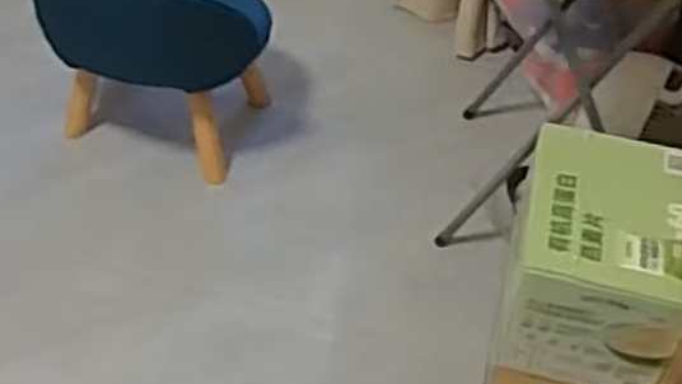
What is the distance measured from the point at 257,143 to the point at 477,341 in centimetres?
67.3

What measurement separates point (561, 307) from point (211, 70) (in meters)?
0.858

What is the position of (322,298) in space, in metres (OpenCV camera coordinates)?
(-0.036, 0.204, 1.852)

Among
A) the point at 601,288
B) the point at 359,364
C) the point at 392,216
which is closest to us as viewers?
the point at 601,288

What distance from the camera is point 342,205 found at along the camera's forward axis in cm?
198.8

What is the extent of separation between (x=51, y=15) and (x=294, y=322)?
72.4 centimetres

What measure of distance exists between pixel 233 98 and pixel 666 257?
1097 millimetres

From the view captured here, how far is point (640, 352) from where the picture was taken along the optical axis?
4.200 ft

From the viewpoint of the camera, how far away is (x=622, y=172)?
1344mm

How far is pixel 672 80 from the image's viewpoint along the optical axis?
1.710 m

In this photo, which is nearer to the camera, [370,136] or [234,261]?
[234,261]

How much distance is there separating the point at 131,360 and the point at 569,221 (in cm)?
83.5

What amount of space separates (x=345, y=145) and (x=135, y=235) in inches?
19.46

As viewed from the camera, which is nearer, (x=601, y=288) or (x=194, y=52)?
(x=601, y=288)

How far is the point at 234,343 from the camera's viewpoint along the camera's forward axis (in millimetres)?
1764

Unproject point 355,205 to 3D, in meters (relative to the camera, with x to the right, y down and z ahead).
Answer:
(0.030, 0.028, 1.993)

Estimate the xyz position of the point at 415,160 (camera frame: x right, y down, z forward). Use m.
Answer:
(0.156, -0.065, 2.041)

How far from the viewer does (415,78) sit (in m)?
2.157

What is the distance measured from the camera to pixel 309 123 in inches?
83.63

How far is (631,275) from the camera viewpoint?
3.963 feet

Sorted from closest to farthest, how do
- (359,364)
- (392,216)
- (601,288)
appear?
(601,288)
(359,364)
(392,216)

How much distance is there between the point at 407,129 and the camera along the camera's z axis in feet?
6.896

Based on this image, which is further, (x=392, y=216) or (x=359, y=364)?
(x=392, y=216)
